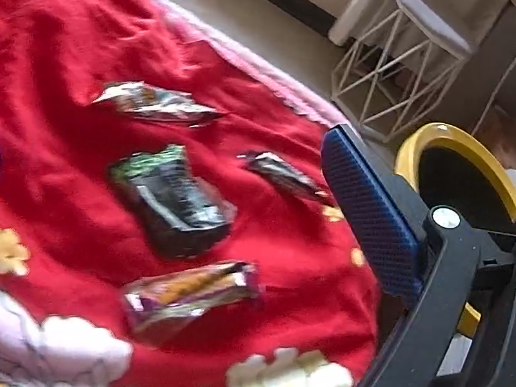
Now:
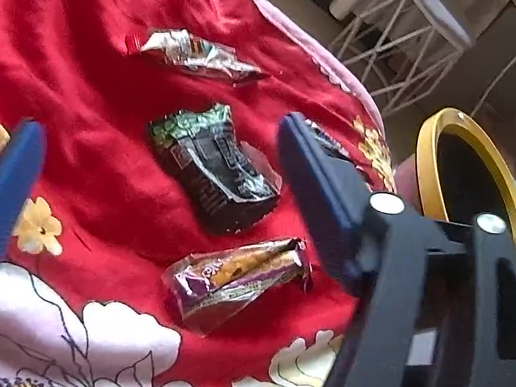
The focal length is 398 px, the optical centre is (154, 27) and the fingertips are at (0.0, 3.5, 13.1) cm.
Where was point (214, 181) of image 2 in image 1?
[162, 213]
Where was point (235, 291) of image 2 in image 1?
[181, 308]
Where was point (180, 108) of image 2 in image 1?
[136, 150]
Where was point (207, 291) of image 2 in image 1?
[154, 309]
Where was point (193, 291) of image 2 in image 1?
[144, 309]
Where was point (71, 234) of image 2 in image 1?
[37, 259]
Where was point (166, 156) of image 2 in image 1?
[121, 193]
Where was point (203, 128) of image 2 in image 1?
[155, 167]
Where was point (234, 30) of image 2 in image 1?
[194, 75]
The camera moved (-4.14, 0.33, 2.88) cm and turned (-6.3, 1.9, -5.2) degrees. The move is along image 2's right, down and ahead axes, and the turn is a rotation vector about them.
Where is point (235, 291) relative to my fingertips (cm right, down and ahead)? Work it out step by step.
Match in image 1: (181, 308)
Lens distortion: too large to triangulate
Estimated depth ~ 14.8 cm
Right of the camera ~ 3.7 cm
Down from the camera ~ 11.9 cm
From the fingertips = (right, down, depth) - fingertips = (3.7, 11.9, 14.8) - (0.0, 3.5, 13.1) = (3.7, 8.4, 1.7) cm
Between the fingers? no
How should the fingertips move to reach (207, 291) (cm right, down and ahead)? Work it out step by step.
Match in image 1: (154, 309)
Lens distortion: too large to triangulate
Estimated depth ~ 14.9 cm
Right of the camera ~ 2.4 cm
Down from the camera ~ 11.9 cm
From the fingertips = (right, down, depth) - fingertips = (2.4, 11.9, 14.9) - (0.0, 3.5, 13.1) = (2.4, 8.4, 1.8) cm
Between the fingers? no
